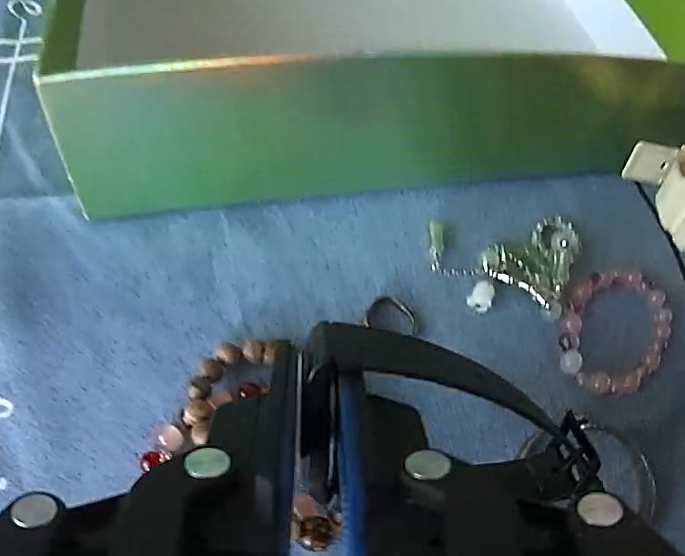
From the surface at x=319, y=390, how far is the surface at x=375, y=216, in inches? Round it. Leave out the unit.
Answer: 4
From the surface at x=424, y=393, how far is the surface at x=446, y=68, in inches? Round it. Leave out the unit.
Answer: 4
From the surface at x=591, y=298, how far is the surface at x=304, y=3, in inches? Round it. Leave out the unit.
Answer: 8
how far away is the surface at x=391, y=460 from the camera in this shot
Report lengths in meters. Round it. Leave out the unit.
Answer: 0.08
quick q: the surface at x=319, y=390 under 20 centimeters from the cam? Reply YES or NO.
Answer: YES
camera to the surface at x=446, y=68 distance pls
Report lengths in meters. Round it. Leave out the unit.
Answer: 0.16
